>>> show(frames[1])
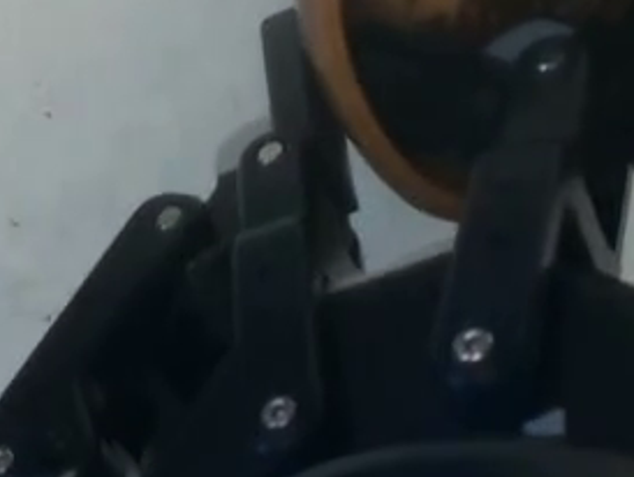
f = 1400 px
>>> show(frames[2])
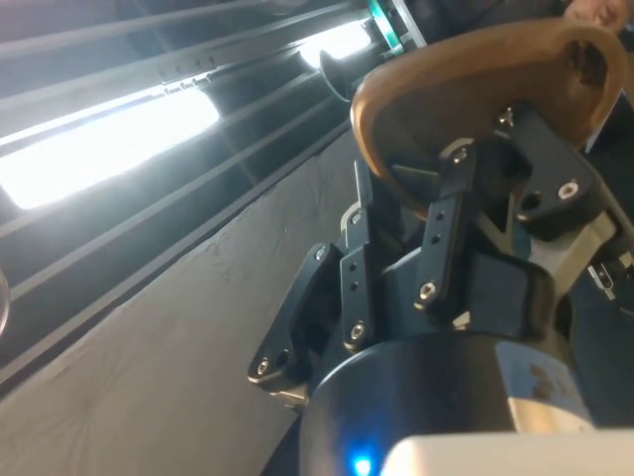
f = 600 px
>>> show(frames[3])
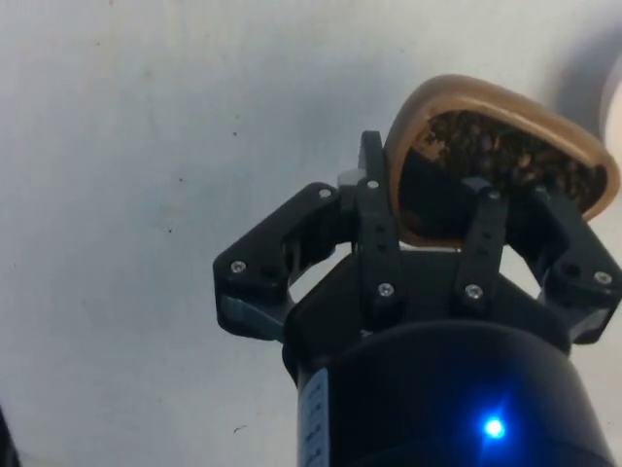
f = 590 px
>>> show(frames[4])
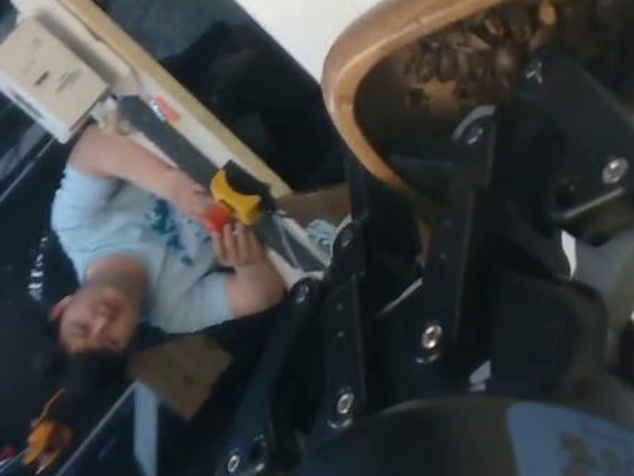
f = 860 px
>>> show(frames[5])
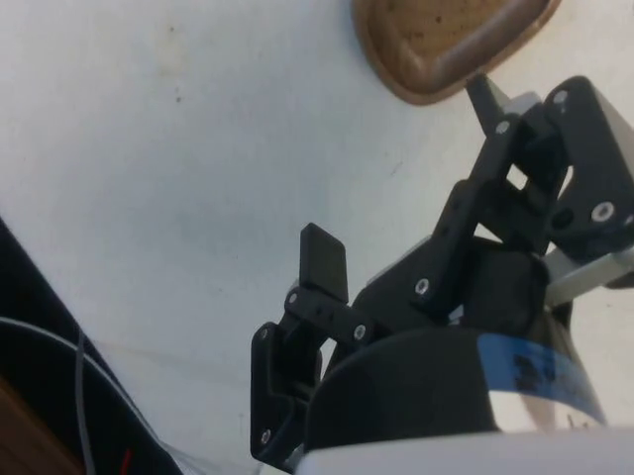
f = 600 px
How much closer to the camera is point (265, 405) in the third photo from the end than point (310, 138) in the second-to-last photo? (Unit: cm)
86
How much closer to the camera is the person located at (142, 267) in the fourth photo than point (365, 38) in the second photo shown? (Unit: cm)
218
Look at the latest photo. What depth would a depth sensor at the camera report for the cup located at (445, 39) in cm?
30
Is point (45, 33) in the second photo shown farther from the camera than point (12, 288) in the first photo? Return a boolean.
true
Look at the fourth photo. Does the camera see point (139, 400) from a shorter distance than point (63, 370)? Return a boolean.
false
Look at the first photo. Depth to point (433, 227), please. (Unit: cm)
46
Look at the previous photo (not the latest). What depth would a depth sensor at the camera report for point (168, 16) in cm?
258
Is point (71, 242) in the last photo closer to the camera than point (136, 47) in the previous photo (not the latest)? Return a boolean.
true
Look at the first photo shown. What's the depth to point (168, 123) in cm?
46
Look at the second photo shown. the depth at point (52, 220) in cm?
189
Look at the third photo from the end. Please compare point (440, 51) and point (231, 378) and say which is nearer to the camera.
point (440, 51)
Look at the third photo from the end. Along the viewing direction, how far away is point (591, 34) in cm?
35
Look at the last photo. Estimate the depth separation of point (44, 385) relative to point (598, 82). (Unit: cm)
46
